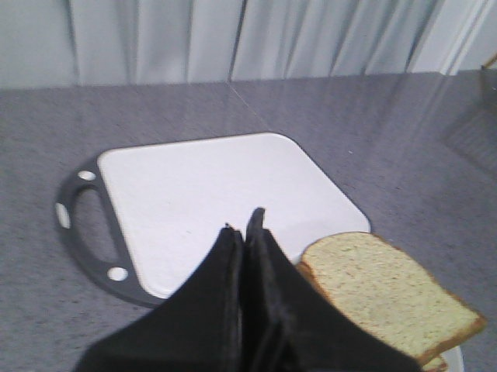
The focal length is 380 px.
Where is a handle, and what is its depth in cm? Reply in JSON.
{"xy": [116, 277], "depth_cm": 36.1}
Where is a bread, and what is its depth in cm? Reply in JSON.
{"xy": [366, 277], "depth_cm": 35.5}
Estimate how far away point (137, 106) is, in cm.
62.0
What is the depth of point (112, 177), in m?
0.47
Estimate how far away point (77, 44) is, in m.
0.58
